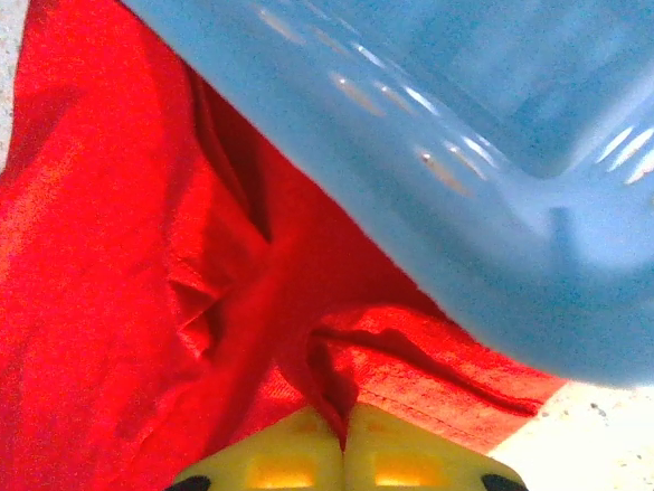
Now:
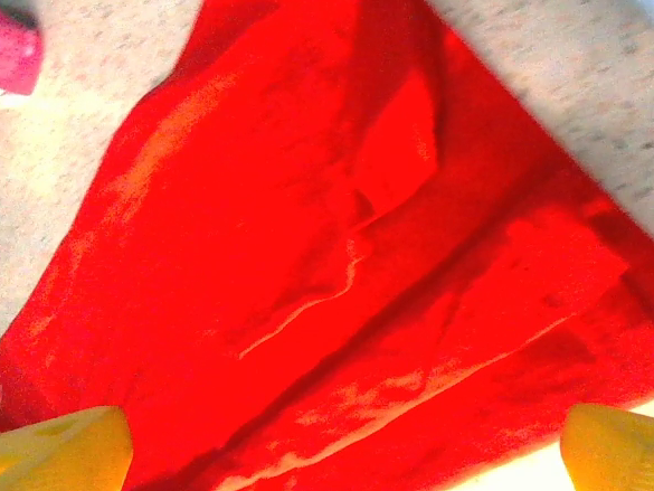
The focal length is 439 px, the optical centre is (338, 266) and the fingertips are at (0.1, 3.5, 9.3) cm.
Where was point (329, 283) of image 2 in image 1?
[188, 370]
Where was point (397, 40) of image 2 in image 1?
[188, 128]
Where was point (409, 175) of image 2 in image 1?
[229, 261]
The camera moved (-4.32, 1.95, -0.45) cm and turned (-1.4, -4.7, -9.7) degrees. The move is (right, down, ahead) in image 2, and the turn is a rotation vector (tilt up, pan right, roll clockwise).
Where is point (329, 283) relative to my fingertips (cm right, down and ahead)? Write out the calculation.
Same point in image 1: (188, 370)
Lens distortion: small
With the camera's turn undone = (188, 370) rotated by (1.4, 4.7, 9.7) degrees = (214, 333)
Disparity in x = 214 - 329 = -115 px
Pixels from centre = 214 - 338 = -124 px
Depth = (focal length × move right - pixels from centre × move ahead) / disparity = (439 × (-4.32) - (-124) × (-0.45)) / (-115) = (-1896.48 - 55.8) / (-115) = -1952.28 / (-115) = 17.0 cm
Right of the camera = (x - centre x) × depth / focal length = (329 - 338) × 17.0 / 439 = -0.3 cm
Down from the camera = (y - centre y) × depth / focal length = (283 - 266) × 17.0 / 439 = 0.7 cm
Offset = (right, down, depth) - fingertips = (-0.3, 0.7, 17.0) - (0.1, 3.5, 9.3) = (-0.4, -2.8, 7.7) cm
Would closing now pinch that exact spot? no
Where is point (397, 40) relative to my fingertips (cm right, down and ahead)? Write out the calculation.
Same point in image 1: (188, 128)
Lens distortion: small
With the camera's turn undone = (188, 128) rotated by (1.4, 4.7, 9.7) degrees = (252, 99)
Disparity in x = 252 - 397 = -145 px
Pixels from centre = 252 - 338 = -86 px
Depth = (focal length × move right - pixels from centre × move ahead) / disparity = (439 × (-4.32) - (-86) × (-0.45)) / (-145) = (-1896.48 - 38.7) / (-145) = -1935.18 / (-145) = 13.3 cm
Right of the camera = (x - centre x) × depth / focal length = (397 - 338) × 13.3 / 439 = 1.8 cm
Down from the camera = (y - centre y) × depth / focal length = (40 - 266) × 13.3 / 439 = -6.8 cm
Offset = (right, down, depth) - fingertips = (1.8, -6.8, 13.3) - (0.1, 3.5, 9.3) = (1.7, -10.3, 4.0) cm
Would closing now pinch that exact spot? no
